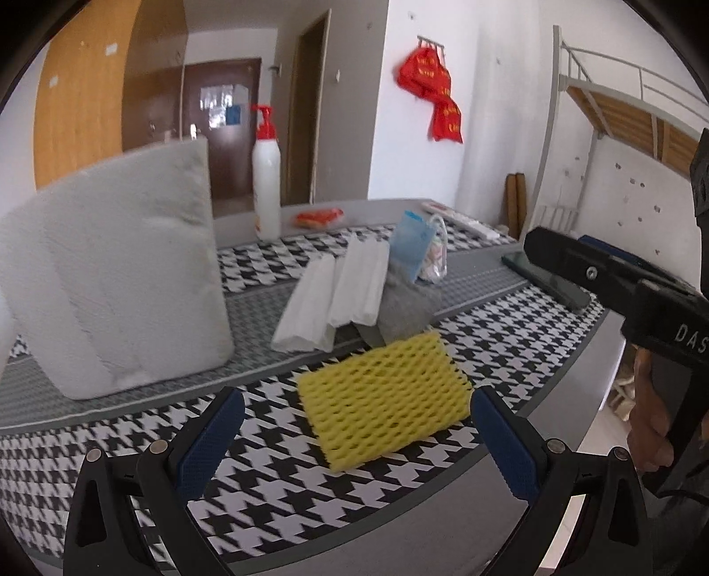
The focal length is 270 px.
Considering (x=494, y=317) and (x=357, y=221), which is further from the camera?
(x=357, y=221)

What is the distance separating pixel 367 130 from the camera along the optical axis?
4.117 feet

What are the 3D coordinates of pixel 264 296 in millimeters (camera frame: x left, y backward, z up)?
(94, -268, 12)

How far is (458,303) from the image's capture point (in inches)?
11.32

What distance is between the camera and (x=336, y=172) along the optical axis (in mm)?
1671

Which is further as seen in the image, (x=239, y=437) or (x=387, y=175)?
(x=387, y=175)

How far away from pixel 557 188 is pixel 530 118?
678 mm

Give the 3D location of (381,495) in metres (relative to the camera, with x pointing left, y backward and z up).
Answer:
(-0.014, -0.127, -0.104)

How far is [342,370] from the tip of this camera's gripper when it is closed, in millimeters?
44

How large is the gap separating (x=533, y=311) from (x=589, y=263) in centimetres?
24.3

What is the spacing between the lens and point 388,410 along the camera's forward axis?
0.157 metres

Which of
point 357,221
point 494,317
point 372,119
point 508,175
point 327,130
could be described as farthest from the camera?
point 508,175

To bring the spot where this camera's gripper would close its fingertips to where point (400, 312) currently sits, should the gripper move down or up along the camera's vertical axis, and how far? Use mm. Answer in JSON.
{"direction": "up", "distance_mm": 32}

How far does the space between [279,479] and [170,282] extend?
0.130 m

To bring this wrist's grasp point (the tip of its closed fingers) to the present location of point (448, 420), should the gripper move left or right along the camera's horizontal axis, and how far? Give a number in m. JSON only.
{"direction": "right", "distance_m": 0.059}

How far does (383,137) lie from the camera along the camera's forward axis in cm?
124.1

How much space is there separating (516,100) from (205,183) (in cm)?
245.2

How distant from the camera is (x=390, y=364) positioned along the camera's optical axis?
0.598 ft

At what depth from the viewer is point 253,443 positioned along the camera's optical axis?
0.144m

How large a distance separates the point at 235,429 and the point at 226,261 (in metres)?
0.281

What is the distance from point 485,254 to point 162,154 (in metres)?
0.445

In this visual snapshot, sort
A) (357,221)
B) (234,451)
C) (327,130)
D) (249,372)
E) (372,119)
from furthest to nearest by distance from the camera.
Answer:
(327,130), (372,119), (357,221), (249,372), (234,451)

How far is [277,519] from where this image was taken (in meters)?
0.109

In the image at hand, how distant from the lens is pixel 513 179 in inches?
73.62

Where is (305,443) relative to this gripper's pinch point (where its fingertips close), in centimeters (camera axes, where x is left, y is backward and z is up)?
(3.1, -2.0, -4.7)

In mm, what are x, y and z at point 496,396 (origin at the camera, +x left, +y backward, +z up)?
(-54, -91, -34)

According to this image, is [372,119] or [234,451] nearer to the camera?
[234,451]
